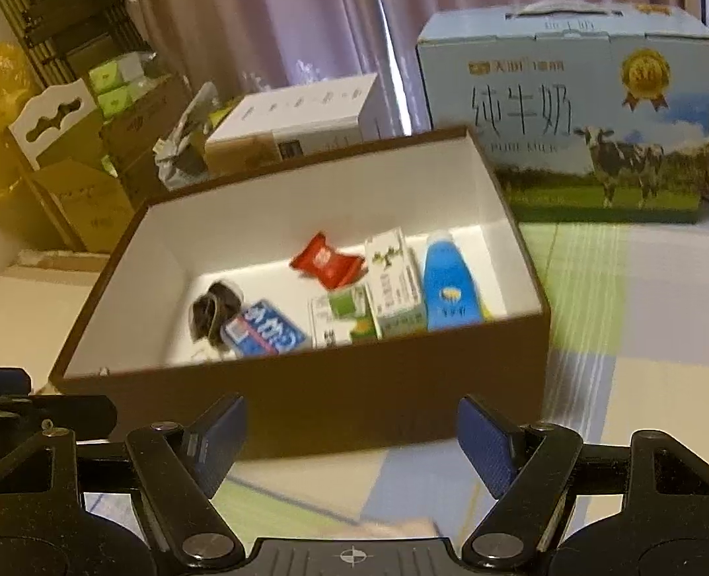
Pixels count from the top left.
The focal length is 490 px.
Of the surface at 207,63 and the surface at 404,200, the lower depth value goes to the surface at 404,200.
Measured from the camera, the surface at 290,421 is 0.325 meters away.
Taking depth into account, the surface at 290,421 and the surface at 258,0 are 1.514 meters apart.
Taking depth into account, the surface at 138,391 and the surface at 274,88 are 1.519 meters apart.
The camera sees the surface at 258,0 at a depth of 1.403 meters.
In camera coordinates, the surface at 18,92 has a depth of 1.164 meters.
